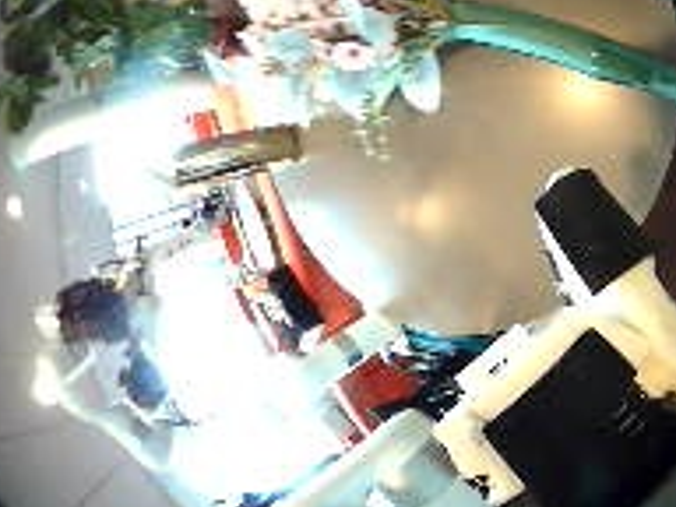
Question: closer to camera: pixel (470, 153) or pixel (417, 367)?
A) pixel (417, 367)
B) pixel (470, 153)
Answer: B)

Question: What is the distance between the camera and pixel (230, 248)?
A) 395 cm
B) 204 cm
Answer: A)

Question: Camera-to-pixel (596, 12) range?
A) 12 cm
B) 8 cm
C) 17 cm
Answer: B)

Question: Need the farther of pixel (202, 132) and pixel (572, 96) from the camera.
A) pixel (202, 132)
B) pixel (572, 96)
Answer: A)

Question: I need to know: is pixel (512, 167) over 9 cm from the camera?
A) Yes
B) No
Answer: A)

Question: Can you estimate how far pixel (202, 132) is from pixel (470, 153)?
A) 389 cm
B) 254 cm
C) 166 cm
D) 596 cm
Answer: A)

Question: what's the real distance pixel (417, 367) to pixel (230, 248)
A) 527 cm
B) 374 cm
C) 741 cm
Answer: B)

